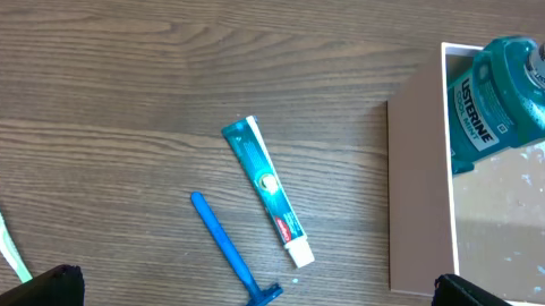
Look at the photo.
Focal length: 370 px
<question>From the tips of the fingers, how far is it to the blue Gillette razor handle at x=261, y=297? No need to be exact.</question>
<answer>Around 22 cm, I'd say.</answer>
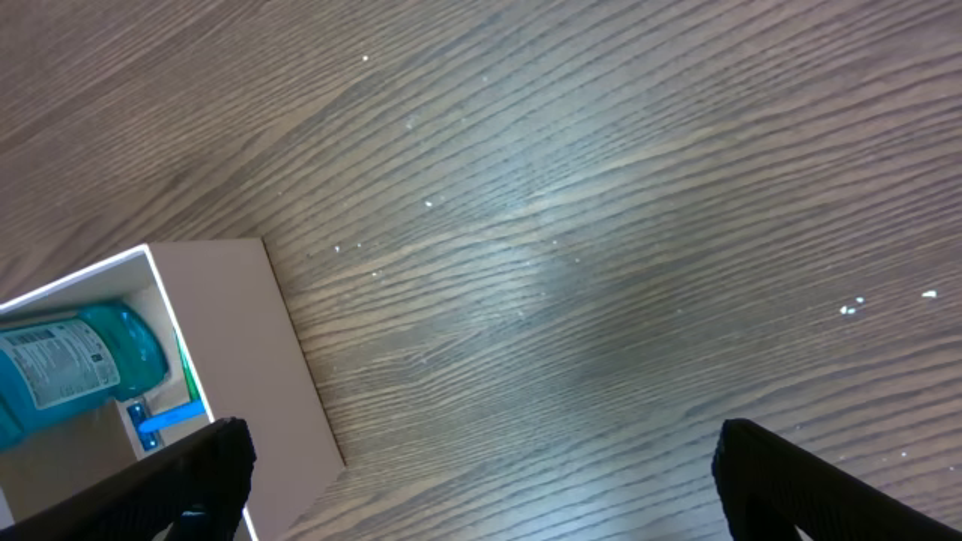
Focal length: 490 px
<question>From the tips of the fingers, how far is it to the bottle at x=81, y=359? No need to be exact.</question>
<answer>Around 36 cm, I'd say.</answer>
